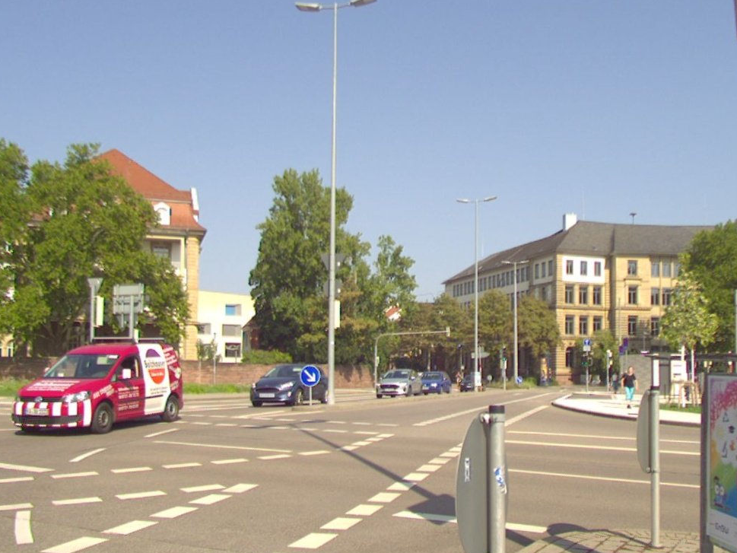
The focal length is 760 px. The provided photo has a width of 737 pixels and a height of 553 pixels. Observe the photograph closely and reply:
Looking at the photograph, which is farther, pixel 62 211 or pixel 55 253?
pixel 62 211

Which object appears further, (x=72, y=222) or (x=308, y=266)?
(x=308, y=266)

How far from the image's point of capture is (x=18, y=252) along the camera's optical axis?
2424 inches

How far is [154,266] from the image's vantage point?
63.8 meters

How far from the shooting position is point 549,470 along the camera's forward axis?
992 cm

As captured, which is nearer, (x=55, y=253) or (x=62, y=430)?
(x=62, y=430)

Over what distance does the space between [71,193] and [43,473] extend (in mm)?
53624

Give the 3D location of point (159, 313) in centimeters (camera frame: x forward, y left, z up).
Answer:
(6256, 1719, -300)

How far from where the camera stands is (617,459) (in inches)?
429

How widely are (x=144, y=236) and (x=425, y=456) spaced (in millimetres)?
54980

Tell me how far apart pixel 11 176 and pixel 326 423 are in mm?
51270

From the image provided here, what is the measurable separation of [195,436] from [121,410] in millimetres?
1703

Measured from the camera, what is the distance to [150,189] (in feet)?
260

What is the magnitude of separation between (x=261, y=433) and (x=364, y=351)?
208 ft

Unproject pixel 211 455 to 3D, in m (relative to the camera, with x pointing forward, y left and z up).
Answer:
(11.51, 2.41, -2.68)

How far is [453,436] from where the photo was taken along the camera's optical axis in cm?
1430

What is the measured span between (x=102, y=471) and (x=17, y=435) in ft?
19.5

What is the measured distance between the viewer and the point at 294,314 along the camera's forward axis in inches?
3120

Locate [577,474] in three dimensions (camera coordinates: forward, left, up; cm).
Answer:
(962, -270, -248)

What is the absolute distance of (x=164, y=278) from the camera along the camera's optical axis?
63.6m

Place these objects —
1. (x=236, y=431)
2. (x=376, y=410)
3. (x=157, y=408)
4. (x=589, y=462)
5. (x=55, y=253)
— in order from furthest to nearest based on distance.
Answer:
(x=55, y=253) → (x=376, y=410) → (x=157, y=408) → (x=236, y=431) → (x=589, y=462)

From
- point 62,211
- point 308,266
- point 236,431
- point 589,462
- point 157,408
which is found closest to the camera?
point 589,462

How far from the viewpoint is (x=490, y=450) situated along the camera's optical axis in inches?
473
